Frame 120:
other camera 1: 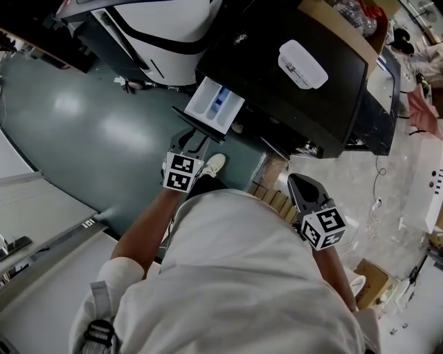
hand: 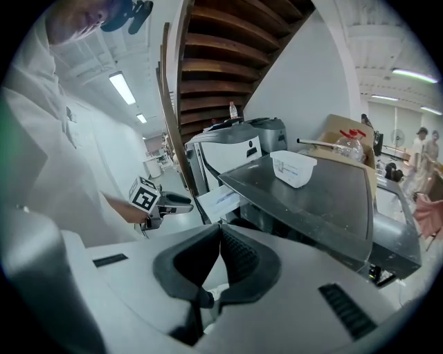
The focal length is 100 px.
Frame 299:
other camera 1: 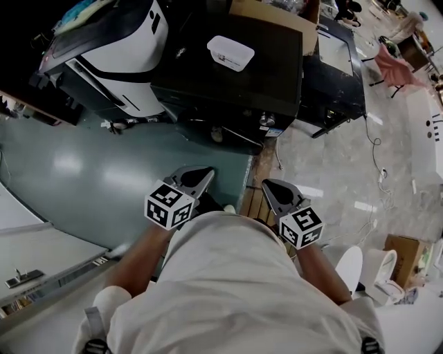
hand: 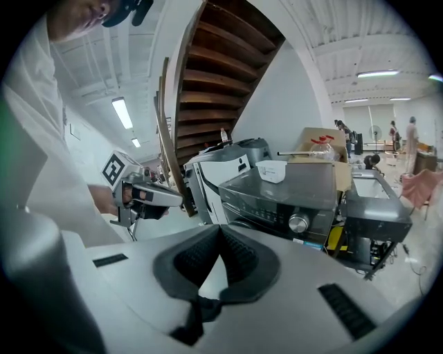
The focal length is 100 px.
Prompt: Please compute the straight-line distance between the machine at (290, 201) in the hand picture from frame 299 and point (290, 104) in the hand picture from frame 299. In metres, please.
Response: About 1.61 m apart.

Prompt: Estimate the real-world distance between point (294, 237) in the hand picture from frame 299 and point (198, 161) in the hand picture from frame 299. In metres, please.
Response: 0.93 m

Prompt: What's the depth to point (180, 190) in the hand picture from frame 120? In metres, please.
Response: About 2.31 m from the camera.

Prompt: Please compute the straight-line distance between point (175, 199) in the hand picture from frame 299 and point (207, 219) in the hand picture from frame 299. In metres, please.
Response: Around 1.13 m.

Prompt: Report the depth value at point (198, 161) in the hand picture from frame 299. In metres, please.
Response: I'd say 1.00 m.

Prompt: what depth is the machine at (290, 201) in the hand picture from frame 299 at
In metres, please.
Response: Depth: 0.31 m.

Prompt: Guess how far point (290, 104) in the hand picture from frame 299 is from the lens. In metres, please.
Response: It's 1.18 m away.

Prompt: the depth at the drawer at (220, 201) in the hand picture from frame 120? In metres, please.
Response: That's 0.43 m.

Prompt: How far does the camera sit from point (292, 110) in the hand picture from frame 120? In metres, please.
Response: 1.13 m, roughly.

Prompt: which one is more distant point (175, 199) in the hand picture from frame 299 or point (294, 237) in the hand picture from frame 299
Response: Point (294, 237) in the hand picture from frame 299 lies farther out.

